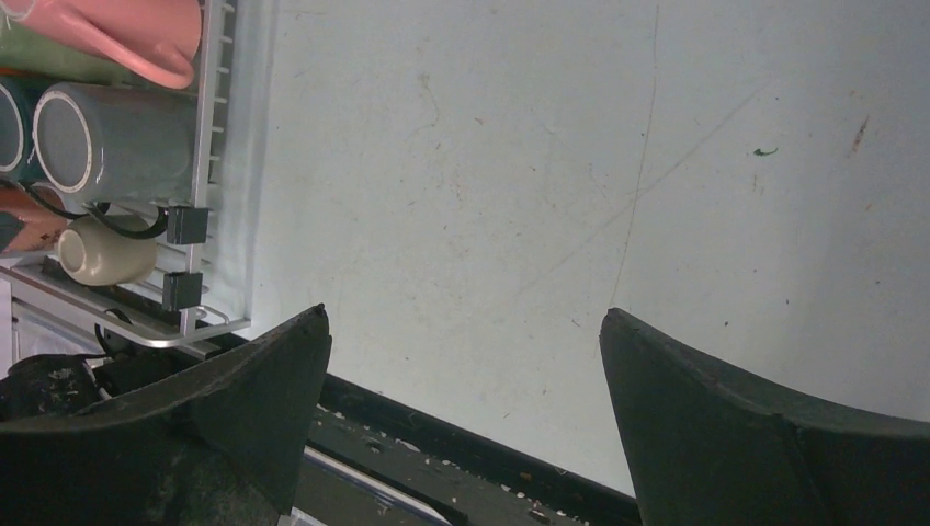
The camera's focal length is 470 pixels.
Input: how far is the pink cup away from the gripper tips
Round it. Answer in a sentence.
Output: The gap from the gripper tips to the pink cup is around 36 cm.
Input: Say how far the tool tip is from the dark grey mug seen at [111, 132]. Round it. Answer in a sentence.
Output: The distance from the fingertips to the dark grey mug seen at [111, 132] is 33 cm.
